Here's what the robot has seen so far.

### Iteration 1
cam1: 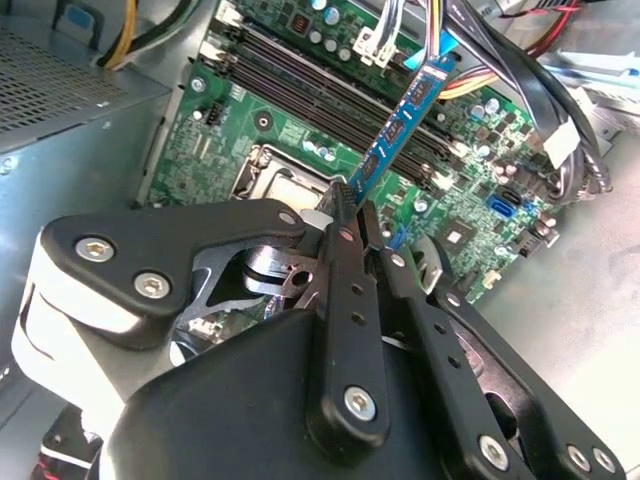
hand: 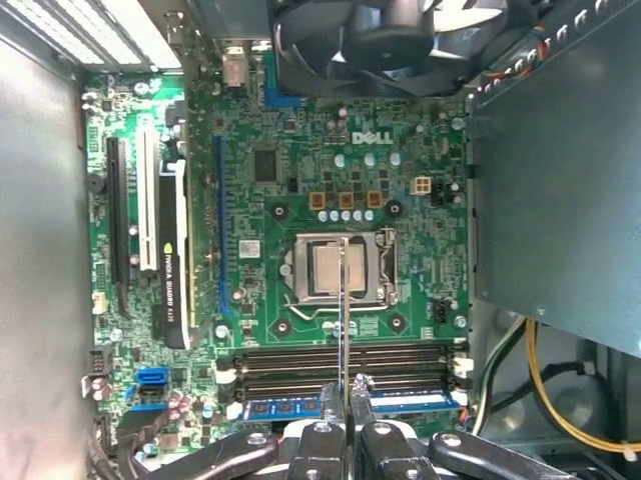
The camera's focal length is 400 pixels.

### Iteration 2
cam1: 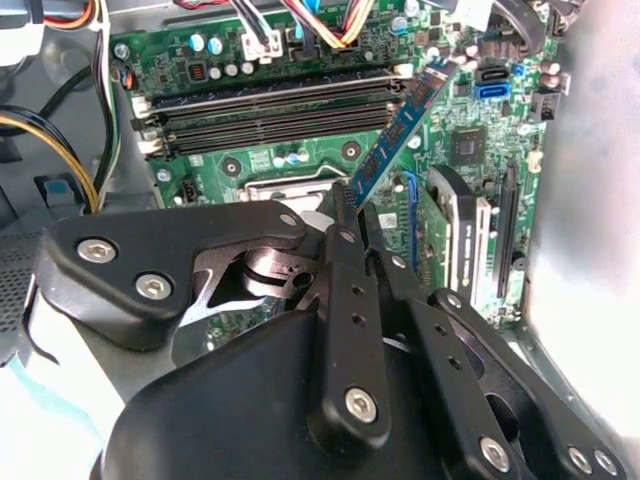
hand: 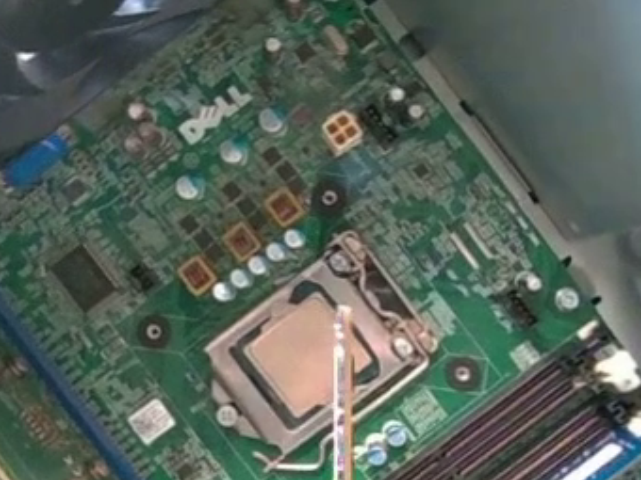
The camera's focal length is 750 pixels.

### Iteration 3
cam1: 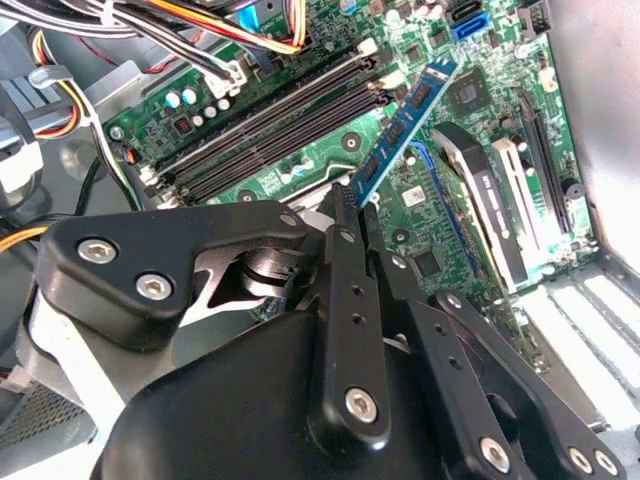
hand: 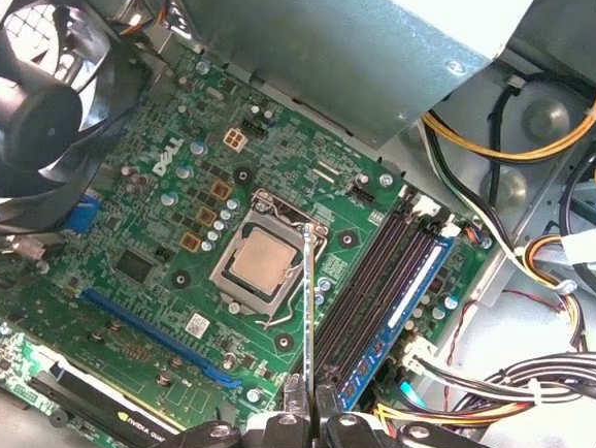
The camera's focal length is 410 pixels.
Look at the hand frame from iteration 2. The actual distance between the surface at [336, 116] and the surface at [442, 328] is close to seventy-nine millimetres.
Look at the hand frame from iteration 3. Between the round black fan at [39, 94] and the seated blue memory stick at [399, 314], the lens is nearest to the round black fan.
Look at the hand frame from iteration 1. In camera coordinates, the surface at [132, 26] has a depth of one hundred ninety-four millimetres.
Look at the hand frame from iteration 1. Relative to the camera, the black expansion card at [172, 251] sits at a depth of one hundred eighty-three millimetres.
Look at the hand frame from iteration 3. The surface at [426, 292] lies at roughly two hundred fifty millimetres from the camera.
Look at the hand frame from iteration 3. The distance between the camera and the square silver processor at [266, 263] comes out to two hundred forty-seven millimetres.
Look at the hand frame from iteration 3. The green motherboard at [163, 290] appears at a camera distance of two hundred fifty-two millimetres.
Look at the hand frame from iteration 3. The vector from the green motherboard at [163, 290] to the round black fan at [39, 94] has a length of one hundred forty-two millimetres.
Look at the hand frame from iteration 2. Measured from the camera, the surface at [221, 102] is two hundred fifty-nine millimetres away.
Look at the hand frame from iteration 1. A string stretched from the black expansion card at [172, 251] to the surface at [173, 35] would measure one hundred one millimetres.
